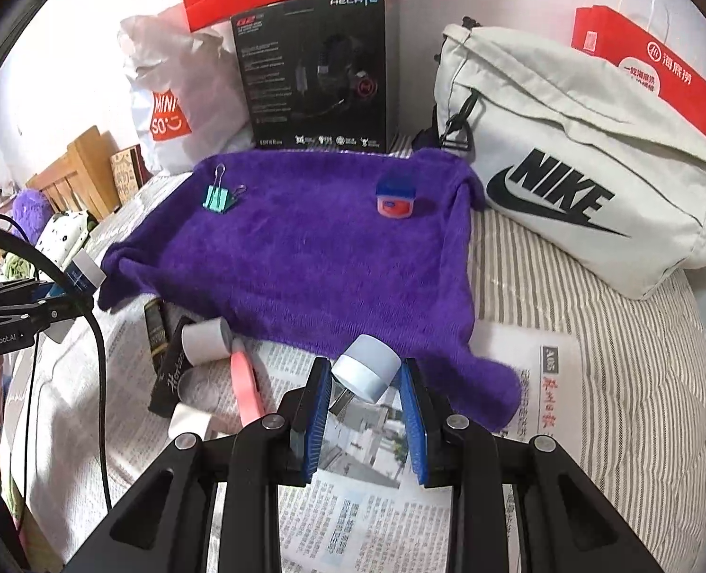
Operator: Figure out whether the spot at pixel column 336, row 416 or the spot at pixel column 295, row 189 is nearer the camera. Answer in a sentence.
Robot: The spot at pixel column 336, row 416 is closer.
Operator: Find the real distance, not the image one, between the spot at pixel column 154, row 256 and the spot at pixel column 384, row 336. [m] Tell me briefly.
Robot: Somewhere around 0.271 m.
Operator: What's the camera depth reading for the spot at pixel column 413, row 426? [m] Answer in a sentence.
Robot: It's 0.079 m away.
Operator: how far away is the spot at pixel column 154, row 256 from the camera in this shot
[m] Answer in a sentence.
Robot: The camera is 0.269 m from the spot at pixel column 154, row 256.
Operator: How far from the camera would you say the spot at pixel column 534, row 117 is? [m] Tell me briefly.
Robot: Looks like 0.187 m.
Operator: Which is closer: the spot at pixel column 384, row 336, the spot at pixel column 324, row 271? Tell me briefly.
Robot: Should be the spot at pixel column 384, row 336.
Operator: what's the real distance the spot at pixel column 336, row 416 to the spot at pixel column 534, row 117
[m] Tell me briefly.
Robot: Straight line: 0.286 m.
